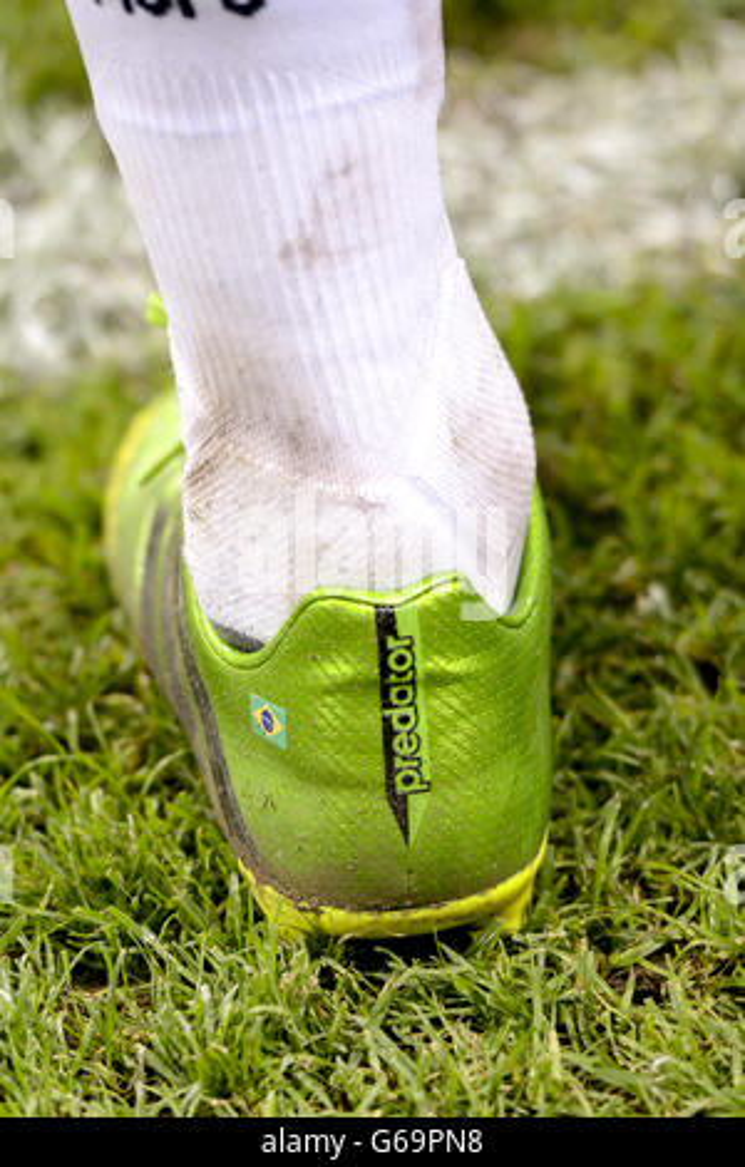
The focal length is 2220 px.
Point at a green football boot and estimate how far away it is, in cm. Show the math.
Position in the image: (351, 723)
Opposite edges: (108, 495), (530, 892)
Apparent span = √((530 − 108)² + (892 − 495)²) = 579 px
True span ≈ 13.0 cm
Depth = focal length × true span ÷ apparent span = 2220 × 13.0 ÷ 579 = 49.8 cm
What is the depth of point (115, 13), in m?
0.45
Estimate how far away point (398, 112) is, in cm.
46.1
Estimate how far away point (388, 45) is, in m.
0.45
